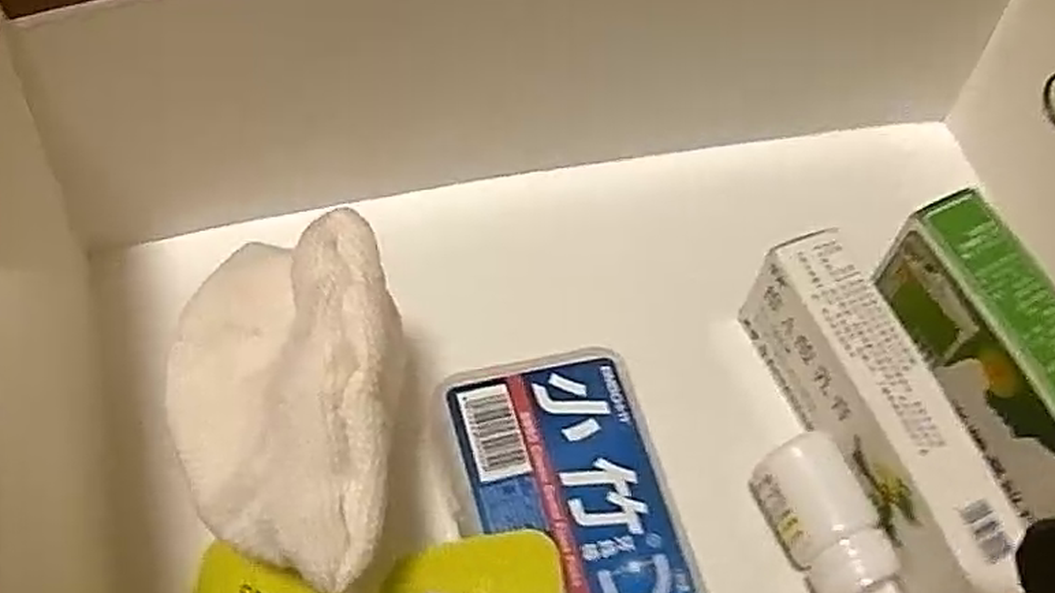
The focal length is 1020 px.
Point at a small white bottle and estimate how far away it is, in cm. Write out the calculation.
Position in the image: (808, 489)
Edge pixels: (782, 545), (867, 494)
Span in the image = √((867 - 782)² + (545 - 494)²) = 99 px
True span ≈ 2.8 cm
Distance from the camera = focal length × true span / span in the image = 1020 × 2.8 / 99 = 28.8 cm
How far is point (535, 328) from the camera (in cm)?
31.9
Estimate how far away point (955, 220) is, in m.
0.29
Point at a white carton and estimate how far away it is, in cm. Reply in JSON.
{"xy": [823, 329], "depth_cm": 28.3}
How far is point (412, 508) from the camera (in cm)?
27.7
